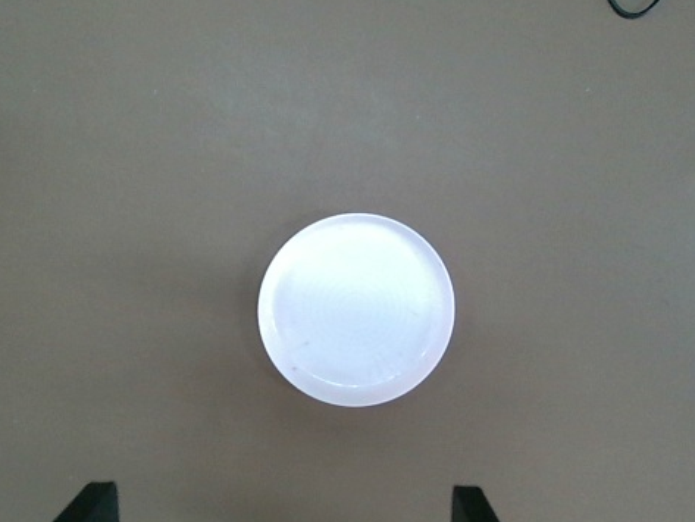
How far is the point at x=112, y=147 from me, looking through this camera? (Unit: centimetres) A rough figure will do.
Roughly 52 cm.
Kindly provide the distance between the point at x=206, y=72 and the point at x=112, y=147. (Unit: centimetres) A rough figure will do.
They're about 11 cm apart.
Any idea how far the point at x=409, y=437 is from the point at x=472, y=321? (Unit: centimetres) A rough figure will do.
approx 13 cm
Estimate the distance that separates the point at x=492, y=519 and the point at x=219, y=161. (Unit: centimetres) A rough figure will do.
~46 cm
Camera distance of the point at x=492, y=519? (Unit: centimetres) A rough figure will do.
The camera is 13 cm from the point at x=492, y=519.
What's the camera's distance to the point at x=206, y=72? (Unit: centimetres) A rough figure will do.
It's about 52 cm away.
